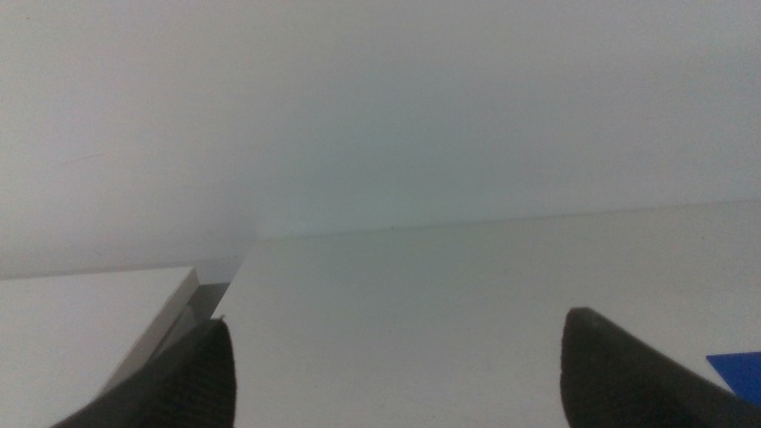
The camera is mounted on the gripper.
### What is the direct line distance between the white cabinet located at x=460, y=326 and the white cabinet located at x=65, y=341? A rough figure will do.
Roughly 36 cm.

